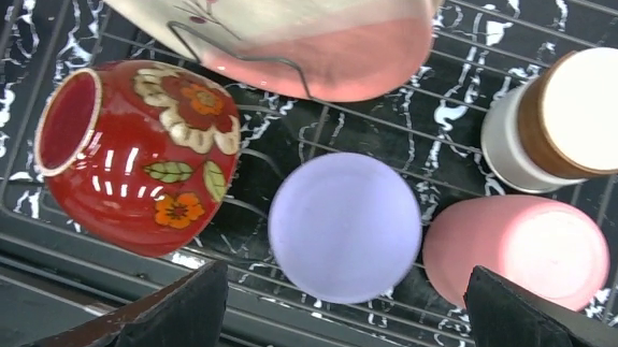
Prompt: Euclidean distance to the gripper's fingertips: which is larger, that of the lilac tumbler or that of the small cup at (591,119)? Name the object.
Response: The small cup.

Prompt: Versus the small cup, is the glossy red bowl-cup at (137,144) further right or further left in the image?
Response: Left.

Prompt: Down or up in the picture: which way must the lilac tumbler go to end up at the glossy red bowl-cup?
Response: Up.

Prompt: Would a 170mm forward shift leave the gripper's fingertips beyond the glossy red bowl-cup? Return a boolean.
Response: True

